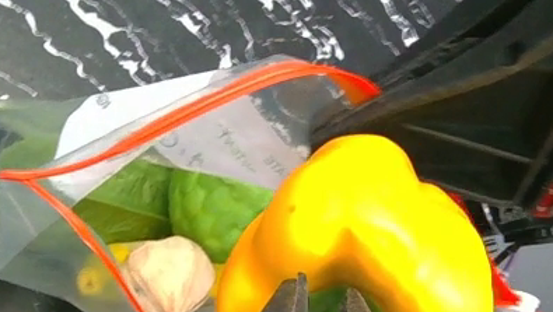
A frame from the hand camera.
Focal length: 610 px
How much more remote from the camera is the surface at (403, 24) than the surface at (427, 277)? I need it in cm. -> ~50.9 cm
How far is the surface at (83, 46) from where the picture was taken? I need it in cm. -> ~42.3 cm
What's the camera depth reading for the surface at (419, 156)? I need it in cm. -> ~21.9 cm
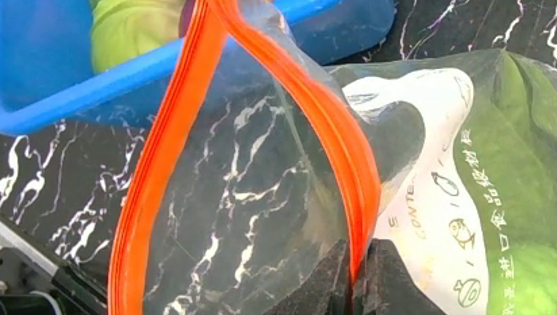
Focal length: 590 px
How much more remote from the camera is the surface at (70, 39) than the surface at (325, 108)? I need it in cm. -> ~37.9 cm
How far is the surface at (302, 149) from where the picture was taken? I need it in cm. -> ~19.3 cm
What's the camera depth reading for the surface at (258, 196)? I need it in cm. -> ~20.7 cm
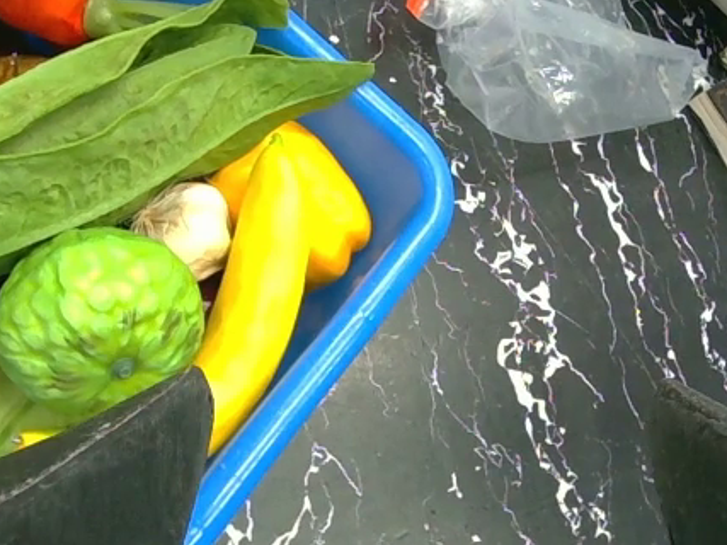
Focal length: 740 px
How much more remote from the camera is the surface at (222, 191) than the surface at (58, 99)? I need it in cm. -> ~7.1 cm
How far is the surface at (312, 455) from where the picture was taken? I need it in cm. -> ~42.5 cm
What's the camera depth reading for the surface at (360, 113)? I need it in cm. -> ~36.6 cm
